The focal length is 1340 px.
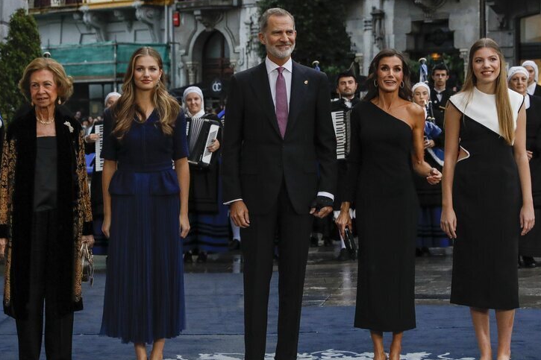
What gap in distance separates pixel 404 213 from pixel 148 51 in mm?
1770

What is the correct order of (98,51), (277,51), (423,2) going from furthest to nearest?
(98,51), (423,2), (277,51)

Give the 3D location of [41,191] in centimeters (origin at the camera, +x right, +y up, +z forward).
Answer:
(-132, -7, 773)

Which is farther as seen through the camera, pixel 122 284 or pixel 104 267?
pixel 104 267

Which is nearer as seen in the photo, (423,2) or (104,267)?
(104,267)

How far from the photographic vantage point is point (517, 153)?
7.89m

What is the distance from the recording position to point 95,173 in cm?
1493

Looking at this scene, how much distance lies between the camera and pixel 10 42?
705 inches

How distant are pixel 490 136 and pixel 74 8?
36.9 metres

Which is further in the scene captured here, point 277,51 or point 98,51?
point 98,51

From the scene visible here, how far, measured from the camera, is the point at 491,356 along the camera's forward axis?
7.77m

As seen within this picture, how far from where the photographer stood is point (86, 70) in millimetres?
42930

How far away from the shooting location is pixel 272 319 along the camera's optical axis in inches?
403

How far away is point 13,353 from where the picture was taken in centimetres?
871

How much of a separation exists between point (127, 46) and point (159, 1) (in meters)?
1.75

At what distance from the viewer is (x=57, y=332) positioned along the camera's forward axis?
7.70 meters

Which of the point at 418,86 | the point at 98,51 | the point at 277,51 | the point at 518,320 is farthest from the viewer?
the point at 98,51

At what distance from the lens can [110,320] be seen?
302 inches

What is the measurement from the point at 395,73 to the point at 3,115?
9.97 m

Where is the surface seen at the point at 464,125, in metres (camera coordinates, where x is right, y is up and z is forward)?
(1.14, 0.32, 7.88)

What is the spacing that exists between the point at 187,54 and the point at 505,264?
114ft

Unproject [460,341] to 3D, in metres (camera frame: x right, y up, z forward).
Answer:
(1.26, -1.08, 8.89)

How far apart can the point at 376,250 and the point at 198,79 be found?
34417 mm
